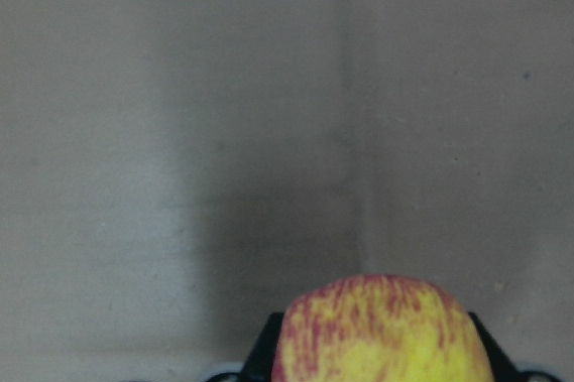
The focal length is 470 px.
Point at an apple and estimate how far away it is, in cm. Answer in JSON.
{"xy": [379, 351], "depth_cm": 10.4}
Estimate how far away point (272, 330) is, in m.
0.137
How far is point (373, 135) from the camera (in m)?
0.152
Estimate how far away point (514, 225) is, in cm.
15.1
